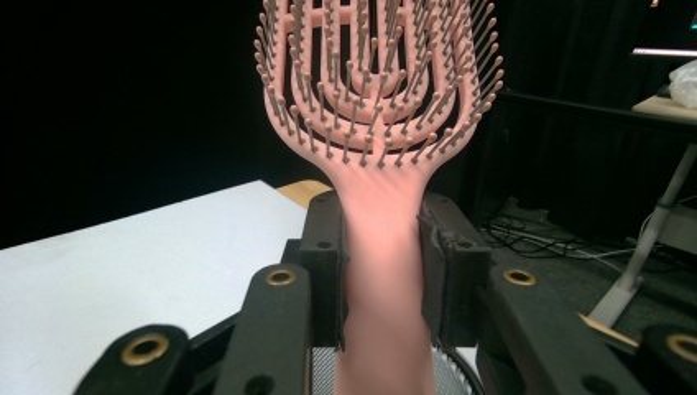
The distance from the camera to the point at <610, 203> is 1.63 m.
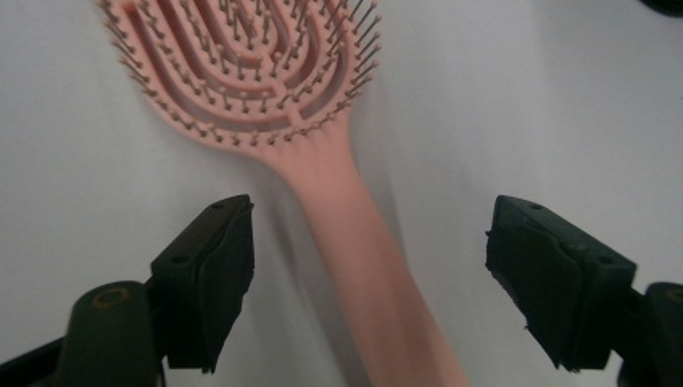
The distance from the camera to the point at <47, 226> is 0.11 m.
